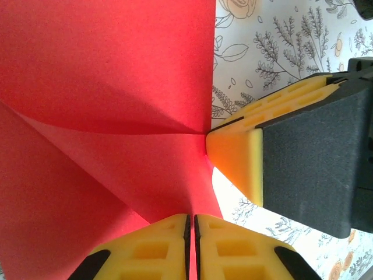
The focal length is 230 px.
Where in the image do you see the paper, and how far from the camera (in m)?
(105, 105), 0.090 m

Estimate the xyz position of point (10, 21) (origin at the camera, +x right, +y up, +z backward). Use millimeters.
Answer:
(-54, 36, -69)

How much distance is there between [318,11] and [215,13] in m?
0.100

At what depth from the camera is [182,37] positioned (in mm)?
104

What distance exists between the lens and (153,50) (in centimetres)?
9.7

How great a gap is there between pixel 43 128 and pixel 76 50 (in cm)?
3.0

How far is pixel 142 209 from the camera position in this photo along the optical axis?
0.105 m

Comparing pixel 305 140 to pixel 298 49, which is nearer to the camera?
pixel 305 140

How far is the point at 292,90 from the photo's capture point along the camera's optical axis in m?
0.116

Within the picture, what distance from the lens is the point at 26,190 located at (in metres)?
0.079

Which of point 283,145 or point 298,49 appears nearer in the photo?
point 283,145

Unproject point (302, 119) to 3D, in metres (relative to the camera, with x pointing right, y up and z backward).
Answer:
(0.040, 0.007, -0.079)

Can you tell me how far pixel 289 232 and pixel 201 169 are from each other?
128mm

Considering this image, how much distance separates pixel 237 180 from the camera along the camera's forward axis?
0.335ft

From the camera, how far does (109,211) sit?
3.84 inches

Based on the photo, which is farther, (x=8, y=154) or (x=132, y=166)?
(x=132, y=166)

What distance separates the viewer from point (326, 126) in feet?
0.253
